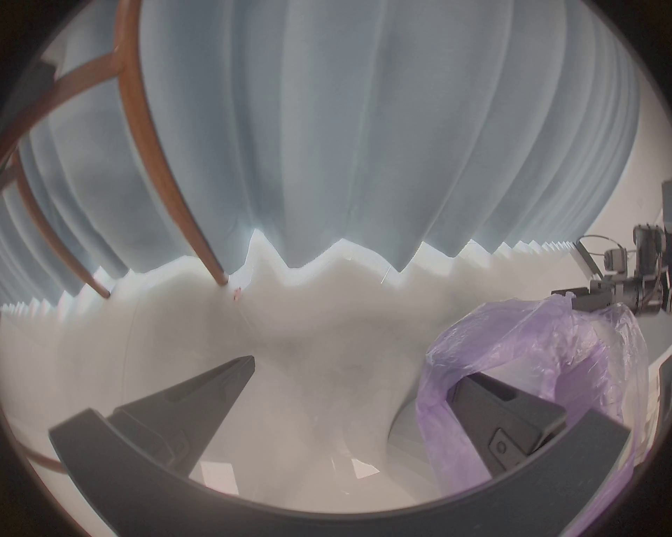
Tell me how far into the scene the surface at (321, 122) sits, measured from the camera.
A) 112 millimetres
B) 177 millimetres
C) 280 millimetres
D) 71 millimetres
B
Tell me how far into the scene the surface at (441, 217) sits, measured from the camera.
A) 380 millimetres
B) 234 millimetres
A
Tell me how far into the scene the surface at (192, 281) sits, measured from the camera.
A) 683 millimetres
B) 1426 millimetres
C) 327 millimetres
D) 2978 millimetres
C
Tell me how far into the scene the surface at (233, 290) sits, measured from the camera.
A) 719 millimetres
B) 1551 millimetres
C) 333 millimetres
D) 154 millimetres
C
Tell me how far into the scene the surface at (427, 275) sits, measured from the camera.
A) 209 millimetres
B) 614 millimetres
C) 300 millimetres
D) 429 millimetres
D
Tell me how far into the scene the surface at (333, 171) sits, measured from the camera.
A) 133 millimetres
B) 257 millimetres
B
